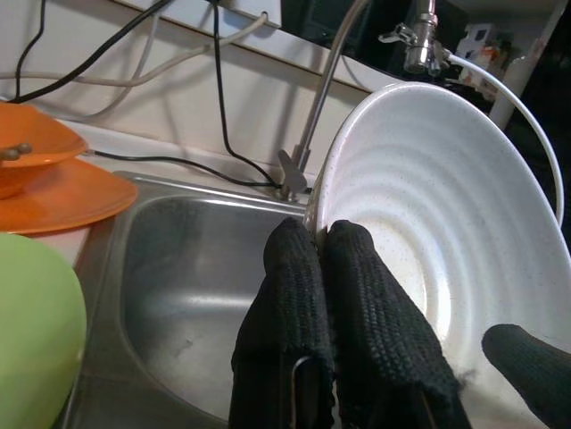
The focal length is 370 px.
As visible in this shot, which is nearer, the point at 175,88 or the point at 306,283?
the point at 306,283

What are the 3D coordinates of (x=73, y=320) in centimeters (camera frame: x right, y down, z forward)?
(-12.0, 6.0, 20.0)

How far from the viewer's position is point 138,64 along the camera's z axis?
459 mm

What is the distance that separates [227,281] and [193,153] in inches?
8.10

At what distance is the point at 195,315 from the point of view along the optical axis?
505 mm

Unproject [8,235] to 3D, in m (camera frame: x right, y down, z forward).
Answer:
(-0.196, 0.015, 0.250)

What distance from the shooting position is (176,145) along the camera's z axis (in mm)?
551

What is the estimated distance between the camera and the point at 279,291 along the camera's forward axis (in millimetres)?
66

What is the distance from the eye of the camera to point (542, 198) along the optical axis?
18.1cm

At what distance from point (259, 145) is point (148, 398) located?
0.458 metres

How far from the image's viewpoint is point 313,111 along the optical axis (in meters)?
0.531

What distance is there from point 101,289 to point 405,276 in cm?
20.8

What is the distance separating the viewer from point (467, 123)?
171mm

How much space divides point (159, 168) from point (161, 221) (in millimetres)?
118

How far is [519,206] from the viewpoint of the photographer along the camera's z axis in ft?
0.612

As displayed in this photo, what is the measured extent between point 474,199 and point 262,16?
38.2cm

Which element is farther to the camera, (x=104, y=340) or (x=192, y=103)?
(x=192, y=103)

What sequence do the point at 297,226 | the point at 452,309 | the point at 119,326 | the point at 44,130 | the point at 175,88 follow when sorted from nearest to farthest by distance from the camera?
the point at 297,226, the point at 452,309, the point at 119,326, the point at 44,130, the point at 175,88

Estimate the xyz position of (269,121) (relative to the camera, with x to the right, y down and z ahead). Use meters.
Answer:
(-0.030, -0.150, 0.582)

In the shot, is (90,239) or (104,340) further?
(90,239)

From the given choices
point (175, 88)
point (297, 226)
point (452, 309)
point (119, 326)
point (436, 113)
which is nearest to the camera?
point (297, 226)

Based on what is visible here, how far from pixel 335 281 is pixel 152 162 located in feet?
1.666

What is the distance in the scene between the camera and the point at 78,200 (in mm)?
351
